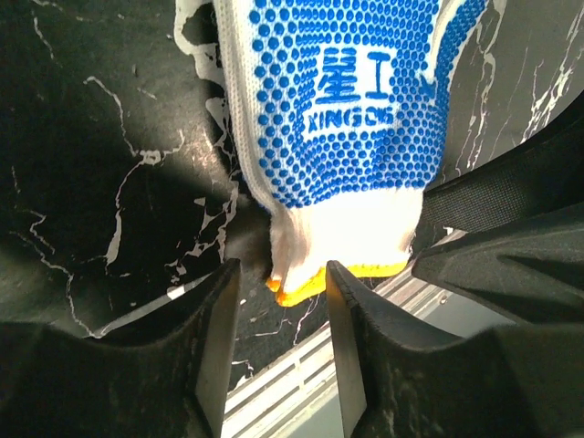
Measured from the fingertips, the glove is 75 mm away.
